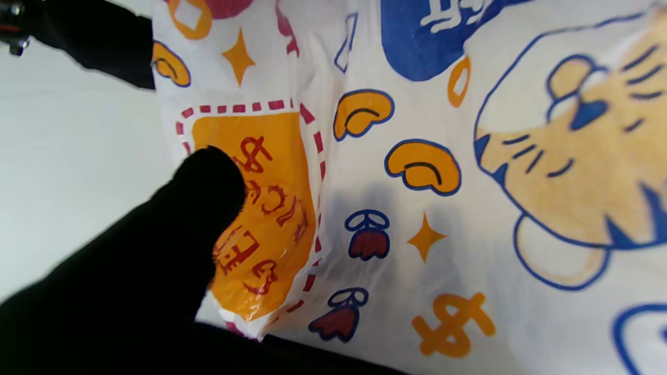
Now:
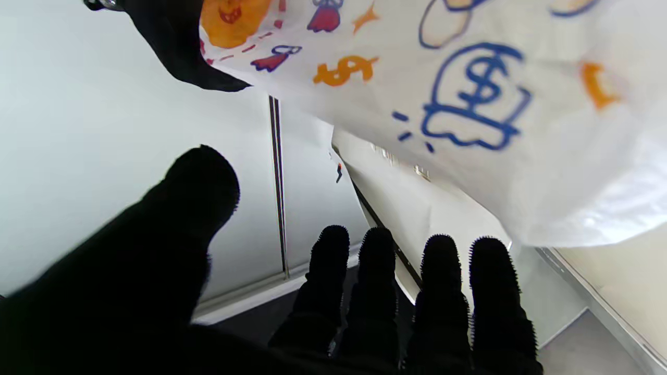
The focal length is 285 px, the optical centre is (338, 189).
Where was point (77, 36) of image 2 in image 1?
[64, 173]
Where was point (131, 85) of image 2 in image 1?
[117, 207]
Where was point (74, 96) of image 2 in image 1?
[61, 229]
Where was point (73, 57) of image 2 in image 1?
[60, 193]
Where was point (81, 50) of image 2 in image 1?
[67, 185]
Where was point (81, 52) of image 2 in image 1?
[68, 187]
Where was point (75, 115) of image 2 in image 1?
[61, 247]
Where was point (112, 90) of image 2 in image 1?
[98, 216]
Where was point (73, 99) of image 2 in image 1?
[59, 232]
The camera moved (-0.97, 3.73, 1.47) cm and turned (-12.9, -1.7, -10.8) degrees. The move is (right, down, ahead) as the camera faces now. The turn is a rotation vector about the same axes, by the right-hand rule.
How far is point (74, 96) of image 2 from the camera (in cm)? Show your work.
Same point in image 1: (61, 229)
Lens distortion: small
Corrected for the turn = (61, 229) rotated by (12.9, 1.7, 10.8) degrees = (77, 114)
Disparity in y = 114 - 96 = 18 px
Pixels from centre = 114 - 189 = -75 px
Depth = (focal length * move down - pixels from centre * move ahead) / disparity = (285 * 3.73 - (-75) * 1.47) / 18 = (1063.05 - (-110.25)) / 18 = 1173.3 / 18 = 65.2 cm
